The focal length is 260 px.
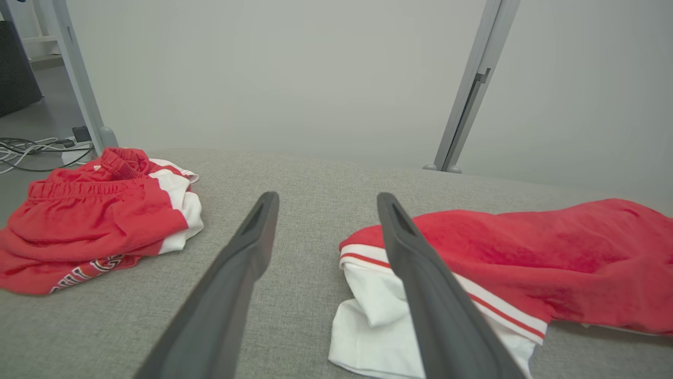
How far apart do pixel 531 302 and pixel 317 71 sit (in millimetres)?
602

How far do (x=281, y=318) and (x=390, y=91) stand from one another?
58.4cm

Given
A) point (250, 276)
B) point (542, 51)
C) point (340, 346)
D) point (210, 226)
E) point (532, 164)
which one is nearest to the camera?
point (250, 276)

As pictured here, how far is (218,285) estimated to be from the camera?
6.6cm

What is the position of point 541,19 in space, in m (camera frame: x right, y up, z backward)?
(0.449, 0.357, -0.531)

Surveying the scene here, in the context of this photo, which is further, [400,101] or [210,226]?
[400,101]

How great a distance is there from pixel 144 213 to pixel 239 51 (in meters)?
0.527

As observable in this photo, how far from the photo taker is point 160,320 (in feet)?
0.602

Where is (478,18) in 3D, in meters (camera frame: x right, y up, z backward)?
(0.312, 0.360, -0.544)

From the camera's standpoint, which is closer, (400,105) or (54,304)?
(54,304)

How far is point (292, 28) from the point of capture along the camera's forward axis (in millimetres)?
585

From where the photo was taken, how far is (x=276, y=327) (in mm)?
186

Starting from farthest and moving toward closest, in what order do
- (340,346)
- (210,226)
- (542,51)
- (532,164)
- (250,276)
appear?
(532,164), (542,51), (210,226), (340,346), (250,276)

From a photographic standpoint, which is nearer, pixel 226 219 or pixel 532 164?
pixel 226 219

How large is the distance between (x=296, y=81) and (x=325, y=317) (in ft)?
1.916

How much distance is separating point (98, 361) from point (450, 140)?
75.2 centimetres

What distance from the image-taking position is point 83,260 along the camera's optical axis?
198 millimetres

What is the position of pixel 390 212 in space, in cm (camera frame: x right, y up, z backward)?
(1.9, -1.0, -8.9)

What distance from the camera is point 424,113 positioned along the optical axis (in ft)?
2.164

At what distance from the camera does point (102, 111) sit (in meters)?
0.736

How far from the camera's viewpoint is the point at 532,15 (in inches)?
20.84

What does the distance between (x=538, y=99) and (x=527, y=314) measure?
637 millimetres

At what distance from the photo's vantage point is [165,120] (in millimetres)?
734
